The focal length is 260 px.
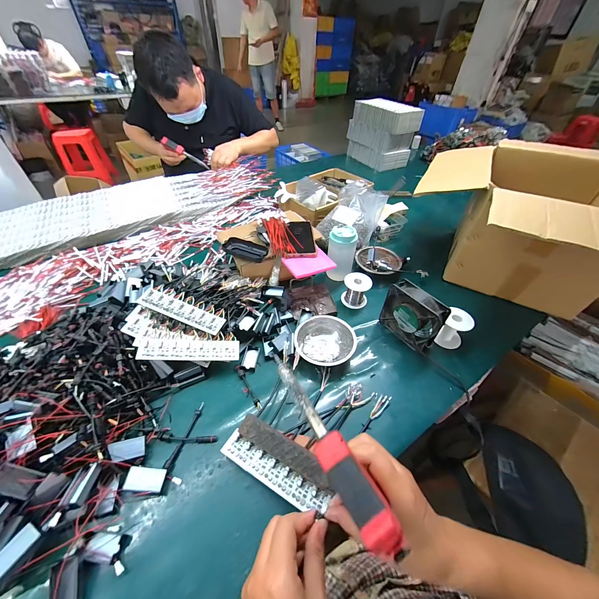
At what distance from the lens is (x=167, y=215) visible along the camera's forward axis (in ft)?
2.859

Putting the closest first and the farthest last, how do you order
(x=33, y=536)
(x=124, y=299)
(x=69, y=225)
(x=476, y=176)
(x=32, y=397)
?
(x=33, y=536) → (x=32, y=397) → (x=124, y=299) → (x=476, y=176) → (x=69, y=225)

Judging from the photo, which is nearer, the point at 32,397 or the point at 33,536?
the point at 33,536

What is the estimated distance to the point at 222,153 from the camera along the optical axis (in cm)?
106.7

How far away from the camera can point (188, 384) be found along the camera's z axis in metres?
0.501

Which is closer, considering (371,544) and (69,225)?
(371,544)

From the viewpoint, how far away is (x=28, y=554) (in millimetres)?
314

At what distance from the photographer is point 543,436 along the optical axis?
2.186 ft

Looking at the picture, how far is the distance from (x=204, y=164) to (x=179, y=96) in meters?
0.239

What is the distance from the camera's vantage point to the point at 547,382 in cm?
86.7

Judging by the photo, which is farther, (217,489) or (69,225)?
(69,225)

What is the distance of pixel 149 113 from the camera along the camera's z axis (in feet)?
3.601

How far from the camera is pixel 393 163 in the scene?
1.383 metres

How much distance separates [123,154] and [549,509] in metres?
2.685

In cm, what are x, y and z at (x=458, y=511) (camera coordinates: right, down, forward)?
(41.9, 55.8, 68.5)

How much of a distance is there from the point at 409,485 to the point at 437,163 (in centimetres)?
85.3

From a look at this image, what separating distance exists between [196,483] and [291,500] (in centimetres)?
15.0

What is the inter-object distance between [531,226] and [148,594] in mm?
787

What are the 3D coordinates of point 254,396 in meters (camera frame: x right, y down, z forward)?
(-0.084, 0.183, 0.490)

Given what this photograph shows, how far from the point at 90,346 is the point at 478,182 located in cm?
89.4

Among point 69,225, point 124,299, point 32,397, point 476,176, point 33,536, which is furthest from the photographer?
point 69,225

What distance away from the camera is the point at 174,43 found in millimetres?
858

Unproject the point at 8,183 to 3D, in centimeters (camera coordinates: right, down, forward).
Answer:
(-172.9, -69.1, 154.2)
